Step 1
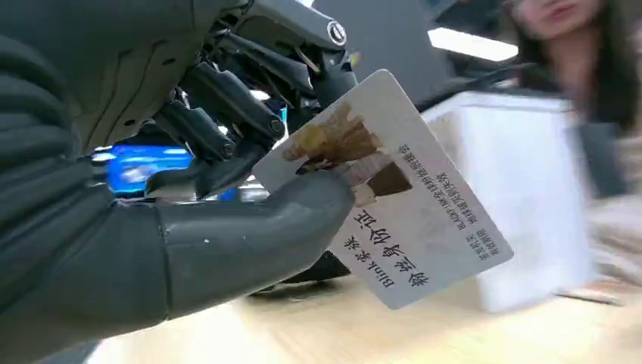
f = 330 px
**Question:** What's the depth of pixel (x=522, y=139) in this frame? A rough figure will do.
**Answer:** about 42 cm

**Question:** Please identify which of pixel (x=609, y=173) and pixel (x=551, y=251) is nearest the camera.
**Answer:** pixel (x=609, y=173)

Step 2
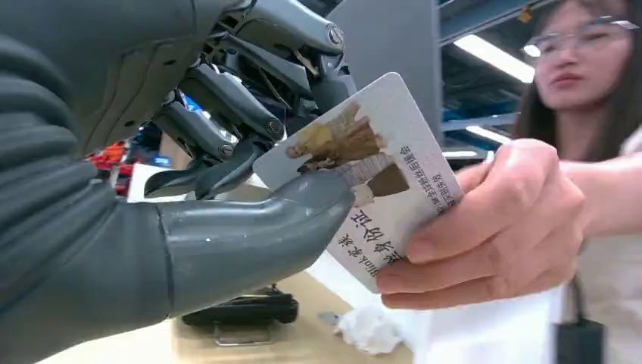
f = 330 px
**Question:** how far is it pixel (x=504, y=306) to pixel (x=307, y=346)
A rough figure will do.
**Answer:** about 32 cm

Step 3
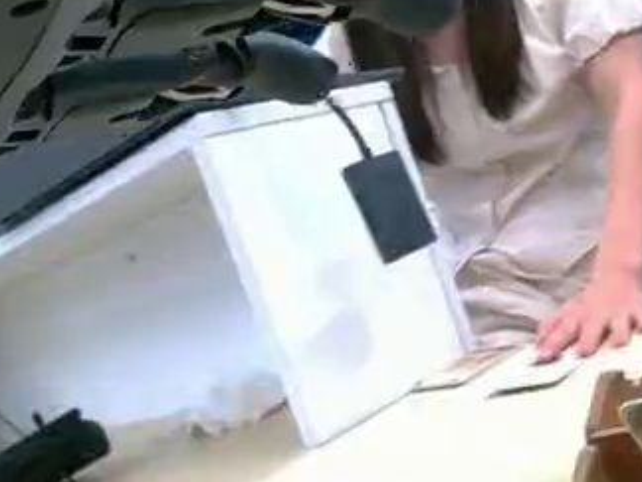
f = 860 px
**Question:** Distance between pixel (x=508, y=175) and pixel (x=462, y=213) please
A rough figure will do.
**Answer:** about 7 cm

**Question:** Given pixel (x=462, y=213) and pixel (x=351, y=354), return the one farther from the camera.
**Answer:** pixel (x=462, y=213)

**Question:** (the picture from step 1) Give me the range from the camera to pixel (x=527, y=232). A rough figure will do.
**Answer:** about 40 cm

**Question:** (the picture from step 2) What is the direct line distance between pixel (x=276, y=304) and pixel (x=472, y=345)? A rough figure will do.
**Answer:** about 34 cm

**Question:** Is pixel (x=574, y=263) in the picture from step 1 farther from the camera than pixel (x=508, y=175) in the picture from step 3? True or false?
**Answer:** false

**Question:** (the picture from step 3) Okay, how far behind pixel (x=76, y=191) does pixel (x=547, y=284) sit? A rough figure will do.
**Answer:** about 13 cm

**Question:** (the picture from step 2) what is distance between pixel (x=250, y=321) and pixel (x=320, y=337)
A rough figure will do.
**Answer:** about 13 cm

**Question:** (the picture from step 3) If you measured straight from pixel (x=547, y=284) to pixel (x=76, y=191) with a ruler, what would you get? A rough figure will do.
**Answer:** about 50 cm

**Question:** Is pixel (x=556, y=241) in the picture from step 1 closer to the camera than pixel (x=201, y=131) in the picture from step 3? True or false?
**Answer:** true

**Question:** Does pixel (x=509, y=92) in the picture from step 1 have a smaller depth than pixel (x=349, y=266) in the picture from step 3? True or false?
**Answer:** true

